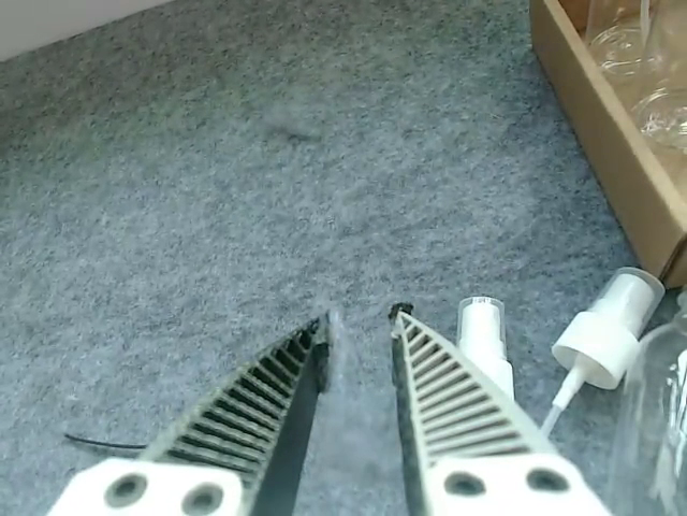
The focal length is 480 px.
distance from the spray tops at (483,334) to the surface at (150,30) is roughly 356 mm
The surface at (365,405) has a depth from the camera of 196 mm.
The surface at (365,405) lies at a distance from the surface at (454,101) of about 164 mm.
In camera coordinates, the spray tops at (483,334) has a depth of 180 mm.
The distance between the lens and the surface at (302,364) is 112 mm.
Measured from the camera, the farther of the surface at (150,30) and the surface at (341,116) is the surface at (150,30).
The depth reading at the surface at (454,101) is 259 mm.
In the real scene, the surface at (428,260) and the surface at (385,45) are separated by 152 mm, point to point.
